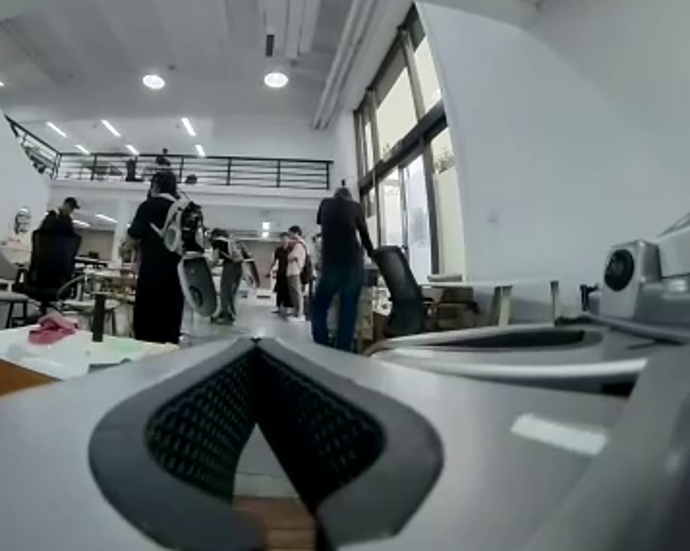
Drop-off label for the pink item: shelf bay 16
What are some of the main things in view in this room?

People, office chairs, tables, tall windows, a balcony railing and ceiling lights.

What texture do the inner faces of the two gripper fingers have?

They are dark with a regular pattern of small raised bumps or dimples.

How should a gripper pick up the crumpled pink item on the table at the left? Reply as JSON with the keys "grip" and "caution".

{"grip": "pinch a raised fold from above and lift slowly", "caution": "avoid catching the other things on the table"}

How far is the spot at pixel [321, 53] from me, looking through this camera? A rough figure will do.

The depth is 16 feet.

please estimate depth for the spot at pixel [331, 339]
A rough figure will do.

Looks like 9 feet.

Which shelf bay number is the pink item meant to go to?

Shelf bay 16

